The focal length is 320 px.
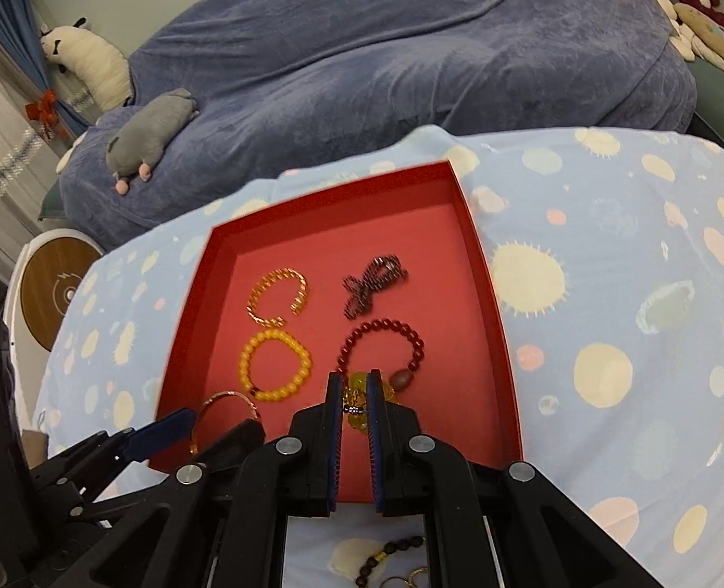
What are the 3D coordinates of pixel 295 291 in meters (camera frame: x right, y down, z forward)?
(-0.059, -0.002, 0.285)

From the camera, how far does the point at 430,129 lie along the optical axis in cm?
34.3

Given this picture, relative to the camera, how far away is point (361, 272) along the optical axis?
0.896 feet

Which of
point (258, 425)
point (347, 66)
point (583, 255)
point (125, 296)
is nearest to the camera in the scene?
point (258, 425)

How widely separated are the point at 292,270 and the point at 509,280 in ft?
0.609

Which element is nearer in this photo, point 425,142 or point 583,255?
point 583,255

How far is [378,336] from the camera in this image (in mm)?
236

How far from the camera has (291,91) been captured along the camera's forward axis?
762mm

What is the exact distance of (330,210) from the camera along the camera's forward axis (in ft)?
0.966

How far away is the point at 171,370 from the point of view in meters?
0.223

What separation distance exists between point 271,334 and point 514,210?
238mm

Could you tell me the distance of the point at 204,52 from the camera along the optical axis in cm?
92.1

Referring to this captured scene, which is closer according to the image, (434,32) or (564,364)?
(564,364)

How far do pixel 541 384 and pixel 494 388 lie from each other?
1.29 inches

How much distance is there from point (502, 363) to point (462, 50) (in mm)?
839

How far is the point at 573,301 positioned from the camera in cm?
19.9

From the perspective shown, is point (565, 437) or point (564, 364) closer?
point (565, 437)

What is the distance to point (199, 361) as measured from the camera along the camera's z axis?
25.7 cm

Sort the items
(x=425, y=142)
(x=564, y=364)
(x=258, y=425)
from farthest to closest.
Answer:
(x=425, y=142) → (x=564, y=364) → (x=258, y=425)

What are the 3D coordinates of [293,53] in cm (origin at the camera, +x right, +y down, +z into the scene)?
(-23.4, -84.7, 88.8)

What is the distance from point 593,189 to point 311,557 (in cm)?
38.9

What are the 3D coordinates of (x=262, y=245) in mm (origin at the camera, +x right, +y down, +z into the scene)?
(-106, -52, 331)

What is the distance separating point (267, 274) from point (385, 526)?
242 millimetres
